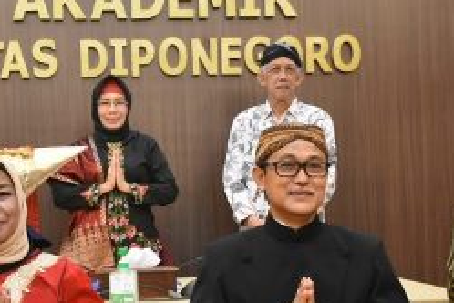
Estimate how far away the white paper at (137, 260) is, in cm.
296.5
